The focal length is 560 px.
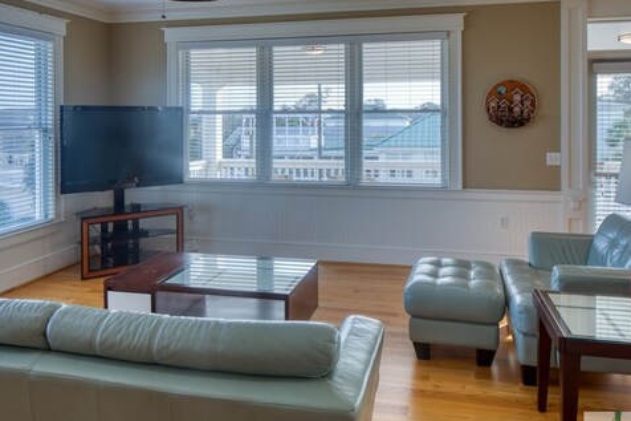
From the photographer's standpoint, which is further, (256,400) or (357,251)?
(357,251)

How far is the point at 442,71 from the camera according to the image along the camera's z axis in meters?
5.23

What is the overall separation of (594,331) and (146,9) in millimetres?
5176

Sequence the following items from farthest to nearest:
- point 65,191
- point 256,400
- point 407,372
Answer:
point 65,191 > point 407,372 > point 256,400

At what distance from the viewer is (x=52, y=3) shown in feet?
16.3

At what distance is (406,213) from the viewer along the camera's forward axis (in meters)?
5.45

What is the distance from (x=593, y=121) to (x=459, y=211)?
1.48 metres

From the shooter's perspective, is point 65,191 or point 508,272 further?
point 65,191

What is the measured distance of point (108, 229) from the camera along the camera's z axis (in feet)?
17.4

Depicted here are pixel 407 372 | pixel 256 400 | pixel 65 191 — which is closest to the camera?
pixel 256 400

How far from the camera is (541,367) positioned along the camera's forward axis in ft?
8.85

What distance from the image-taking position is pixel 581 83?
194 inches

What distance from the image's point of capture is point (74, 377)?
1.54m

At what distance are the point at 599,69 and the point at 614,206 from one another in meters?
1.30

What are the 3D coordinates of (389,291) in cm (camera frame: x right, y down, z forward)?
(61, 67, 467)

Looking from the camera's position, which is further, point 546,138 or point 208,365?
point 546,138

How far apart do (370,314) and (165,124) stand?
286cm

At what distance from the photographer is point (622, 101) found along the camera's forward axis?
17.0 ft

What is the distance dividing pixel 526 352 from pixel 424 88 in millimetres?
3057

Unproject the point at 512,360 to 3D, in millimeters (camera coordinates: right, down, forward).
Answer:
(1123, 853, 3266)

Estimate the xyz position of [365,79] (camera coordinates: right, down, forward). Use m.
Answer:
(0.48, -1.28, 5.40)

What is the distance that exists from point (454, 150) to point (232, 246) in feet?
8.02

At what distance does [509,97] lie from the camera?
16.6 feet
